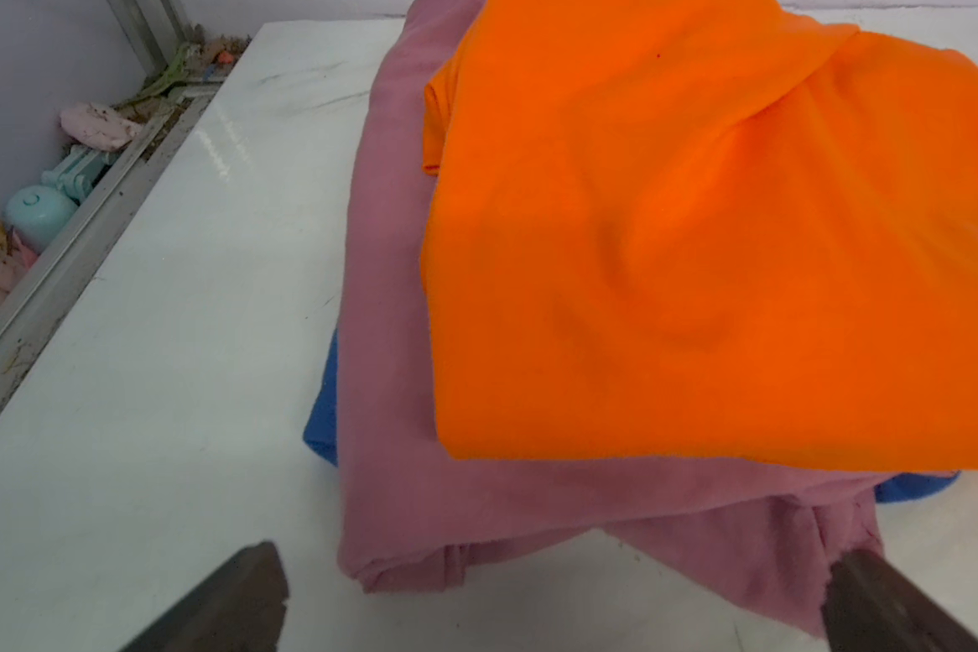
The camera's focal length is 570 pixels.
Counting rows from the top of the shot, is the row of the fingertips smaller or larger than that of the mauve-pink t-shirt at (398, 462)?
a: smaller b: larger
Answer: b: larger
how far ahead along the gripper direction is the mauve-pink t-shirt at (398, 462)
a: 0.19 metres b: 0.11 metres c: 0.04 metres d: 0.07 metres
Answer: c: 0.04 metres
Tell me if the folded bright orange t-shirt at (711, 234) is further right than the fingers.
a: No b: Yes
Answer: b: Yes
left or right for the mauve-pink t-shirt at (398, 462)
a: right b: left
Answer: b: left
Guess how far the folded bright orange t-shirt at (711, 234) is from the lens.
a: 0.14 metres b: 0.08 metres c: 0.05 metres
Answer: a: 0.14 metres
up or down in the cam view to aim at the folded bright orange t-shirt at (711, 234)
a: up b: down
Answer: a: up
